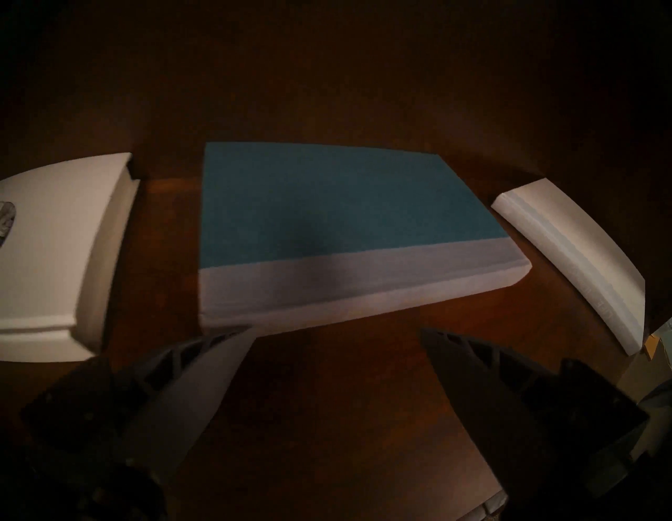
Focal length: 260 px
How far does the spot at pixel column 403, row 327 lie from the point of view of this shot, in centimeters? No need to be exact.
17
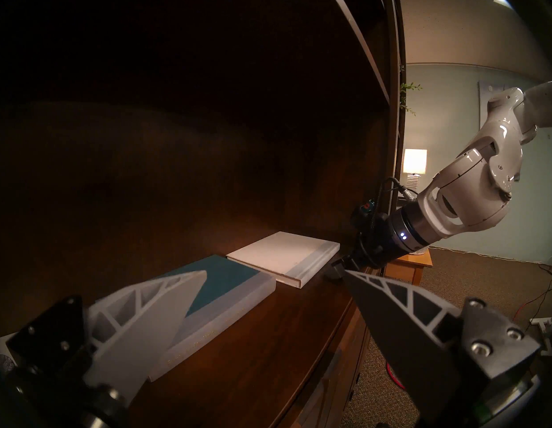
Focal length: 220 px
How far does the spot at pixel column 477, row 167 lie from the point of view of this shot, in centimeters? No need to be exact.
23
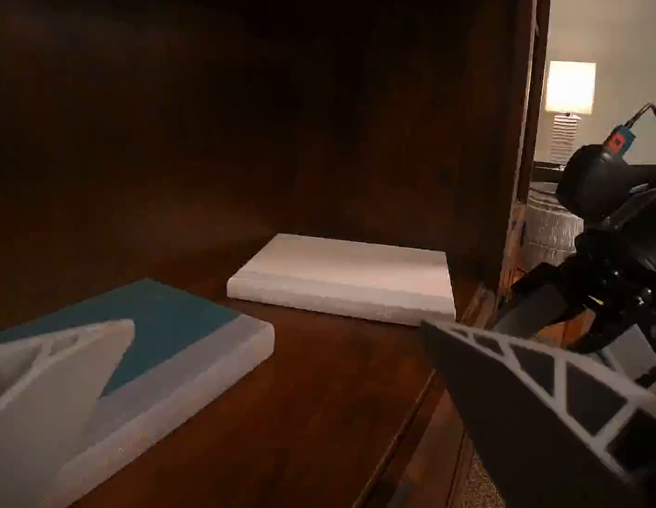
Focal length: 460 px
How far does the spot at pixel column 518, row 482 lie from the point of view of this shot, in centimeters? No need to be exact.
8
